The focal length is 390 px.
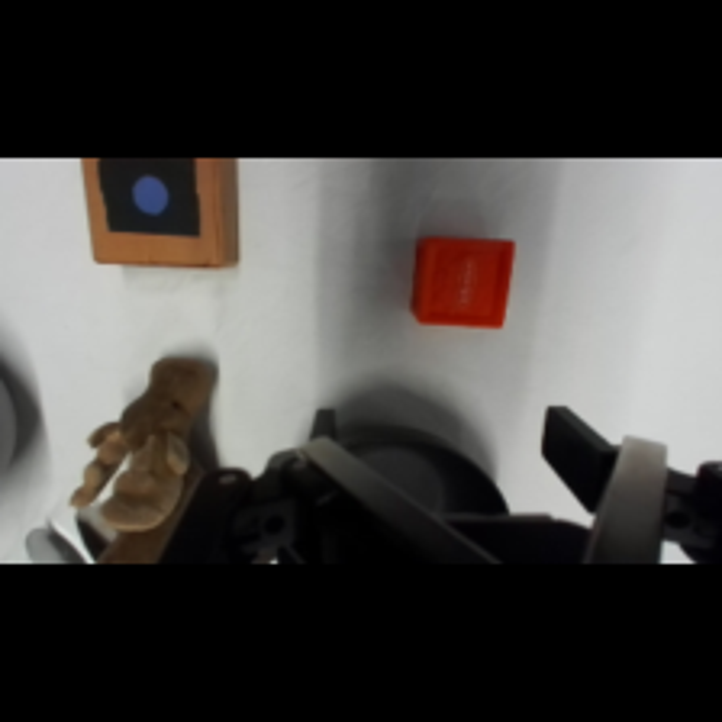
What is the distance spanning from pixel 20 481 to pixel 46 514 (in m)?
0.036

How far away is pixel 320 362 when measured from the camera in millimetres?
310

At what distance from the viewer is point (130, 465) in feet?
0.819

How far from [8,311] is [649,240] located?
1.604 feet

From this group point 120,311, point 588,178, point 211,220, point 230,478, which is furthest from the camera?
point 120,311

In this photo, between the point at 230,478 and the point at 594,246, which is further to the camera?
the point at 594,246

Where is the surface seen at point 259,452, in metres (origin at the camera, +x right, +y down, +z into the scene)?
(-0.087, 0.074, 0.329)

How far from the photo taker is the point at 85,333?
1.006 feet

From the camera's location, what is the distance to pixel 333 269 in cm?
29.3

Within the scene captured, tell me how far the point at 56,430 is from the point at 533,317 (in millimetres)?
400

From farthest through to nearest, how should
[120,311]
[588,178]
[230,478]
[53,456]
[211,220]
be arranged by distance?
[53,456] > [120,311] > [588,178] > [211,220] > [230,478]

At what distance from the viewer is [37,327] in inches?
12.04

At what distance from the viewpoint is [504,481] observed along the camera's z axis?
0.332 meters

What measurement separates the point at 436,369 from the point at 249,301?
15.5cm

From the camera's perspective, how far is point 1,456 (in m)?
0.296

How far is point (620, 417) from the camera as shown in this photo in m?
0.318

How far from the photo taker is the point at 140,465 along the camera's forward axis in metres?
0.249

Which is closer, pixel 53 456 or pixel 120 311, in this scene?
pixel 120 311

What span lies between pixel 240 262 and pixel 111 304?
0.351ft

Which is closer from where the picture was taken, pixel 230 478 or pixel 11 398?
pixel 230 478

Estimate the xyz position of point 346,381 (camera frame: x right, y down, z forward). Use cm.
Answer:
(-1.3, 1.3, 31.3)

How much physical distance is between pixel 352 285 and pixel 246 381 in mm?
115

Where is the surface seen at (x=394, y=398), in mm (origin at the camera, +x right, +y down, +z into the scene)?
(26, 26, 316)
